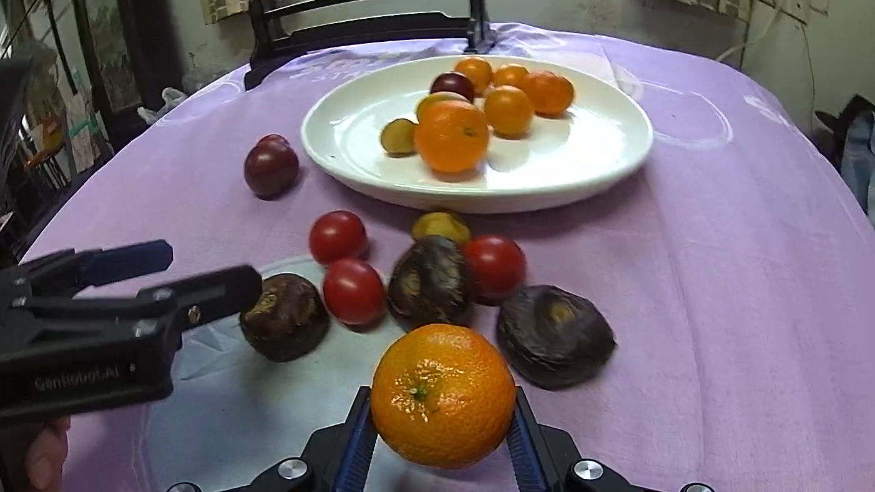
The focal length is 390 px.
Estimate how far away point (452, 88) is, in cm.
26.7
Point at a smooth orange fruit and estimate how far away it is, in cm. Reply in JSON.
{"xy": [441, 388], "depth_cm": 9.9}
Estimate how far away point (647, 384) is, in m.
0.14
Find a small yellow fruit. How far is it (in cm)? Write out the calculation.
Pixel: (445, 225)
Edges: (414, 224), (468, 229)
Size in the image = √((468 − 414)² + (229 − 224)²) = 54 px
True size ≈ 2.7 cm
Distance from the camera = focal length × true size ÷ size in the image = 390 × 2.7 ÷ 54 = 19.5 cm
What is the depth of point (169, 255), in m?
0.18
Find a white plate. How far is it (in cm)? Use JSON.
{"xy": [570, 157], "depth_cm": 24.0}
